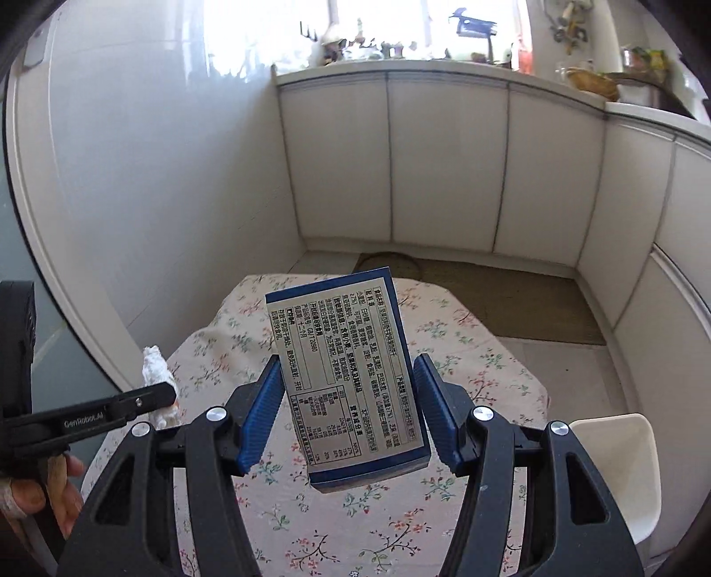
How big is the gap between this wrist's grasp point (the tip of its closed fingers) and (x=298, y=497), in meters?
0.233

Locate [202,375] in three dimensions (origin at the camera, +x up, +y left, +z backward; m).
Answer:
(-0.134, 0.243, -0.391)

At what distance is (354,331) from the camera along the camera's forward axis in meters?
0.115

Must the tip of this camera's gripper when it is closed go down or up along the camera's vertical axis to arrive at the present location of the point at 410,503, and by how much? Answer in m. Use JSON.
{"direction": "down", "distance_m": 0.192}

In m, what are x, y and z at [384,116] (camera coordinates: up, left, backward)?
(0.594, -0.115, -0.774)

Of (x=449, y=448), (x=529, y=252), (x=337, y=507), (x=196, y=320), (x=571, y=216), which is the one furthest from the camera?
(x=529, y=252)

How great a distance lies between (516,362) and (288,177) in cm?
99.4

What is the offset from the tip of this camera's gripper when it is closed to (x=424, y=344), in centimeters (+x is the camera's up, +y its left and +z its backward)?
(-4.2, -11.3, -28.0)

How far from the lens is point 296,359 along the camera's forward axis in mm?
112

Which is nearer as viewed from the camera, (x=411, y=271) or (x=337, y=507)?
(x=337, y=507)

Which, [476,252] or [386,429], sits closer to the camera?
[386,429]

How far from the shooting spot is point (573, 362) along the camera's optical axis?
61.1 cm

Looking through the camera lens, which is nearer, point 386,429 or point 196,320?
point 386,429

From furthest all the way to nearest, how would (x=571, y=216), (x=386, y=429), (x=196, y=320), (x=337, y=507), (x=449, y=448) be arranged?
1. (x=571, y=216)
2. (x=196, y=320)
3. (x=337, y=507)
4. (x=386, y=429)
5. (x=449, y=448)

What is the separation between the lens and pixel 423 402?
101 millimetres

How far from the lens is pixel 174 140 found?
47.2cm

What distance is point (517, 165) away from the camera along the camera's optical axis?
0.732 metres

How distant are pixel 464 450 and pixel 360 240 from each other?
1.097 m

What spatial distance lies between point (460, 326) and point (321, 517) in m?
0.366

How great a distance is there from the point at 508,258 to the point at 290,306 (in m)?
1.087

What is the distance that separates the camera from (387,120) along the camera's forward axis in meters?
0.780

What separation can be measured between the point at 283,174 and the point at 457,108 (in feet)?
2.224

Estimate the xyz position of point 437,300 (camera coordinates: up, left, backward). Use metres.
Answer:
(-0.012, -0.164, -0.497)

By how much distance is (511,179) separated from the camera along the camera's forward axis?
2.528ft

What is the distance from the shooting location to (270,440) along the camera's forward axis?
30.6cm

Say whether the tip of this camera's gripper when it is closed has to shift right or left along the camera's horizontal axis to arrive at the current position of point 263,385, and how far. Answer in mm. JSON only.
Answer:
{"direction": "left", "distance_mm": 33}

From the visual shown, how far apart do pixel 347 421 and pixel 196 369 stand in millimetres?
399
